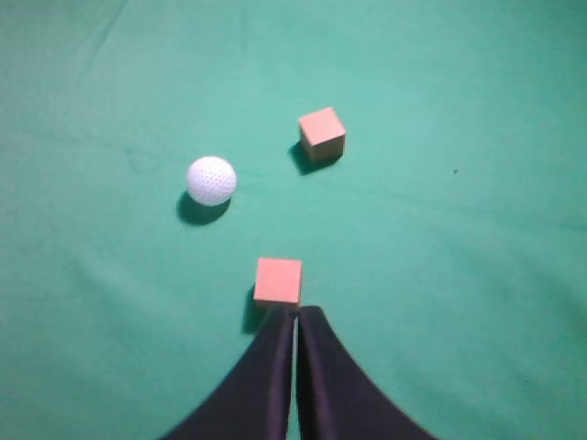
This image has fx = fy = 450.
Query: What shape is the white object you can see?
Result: The white object is round, like a ball.
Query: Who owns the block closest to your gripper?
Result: I can't tell from the photo.
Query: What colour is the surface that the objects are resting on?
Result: The surface is green.
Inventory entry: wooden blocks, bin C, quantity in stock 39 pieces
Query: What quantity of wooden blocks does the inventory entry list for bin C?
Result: 39 pieces
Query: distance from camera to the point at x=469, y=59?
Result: 44.3 cm
